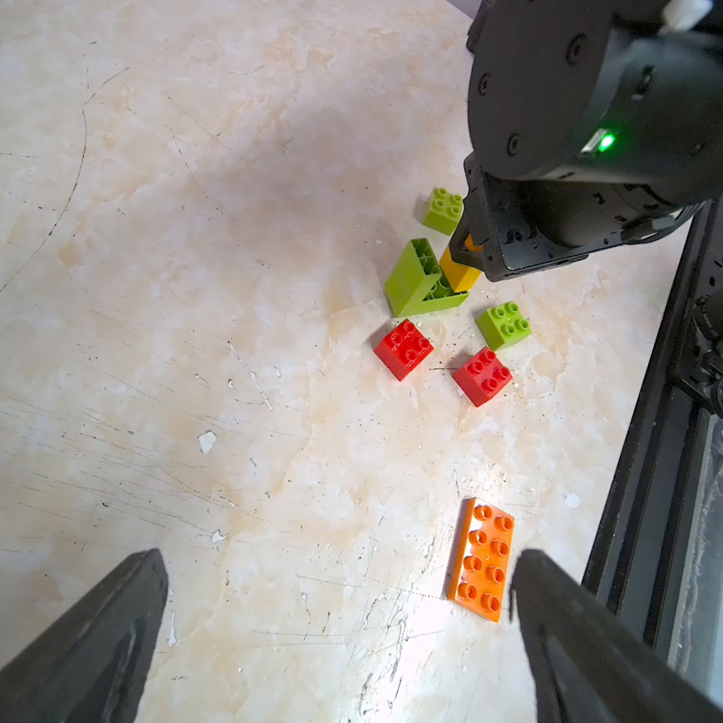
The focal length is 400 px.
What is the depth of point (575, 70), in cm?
10.9
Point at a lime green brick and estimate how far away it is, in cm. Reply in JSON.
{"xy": [417, 287], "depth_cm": 30.2}
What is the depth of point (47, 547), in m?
0.223
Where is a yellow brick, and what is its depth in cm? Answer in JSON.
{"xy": [461, 275], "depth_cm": 31.6}
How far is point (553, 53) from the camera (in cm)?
11.5
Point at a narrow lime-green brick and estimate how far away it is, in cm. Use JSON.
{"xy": [502, 322], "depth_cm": 34.2}
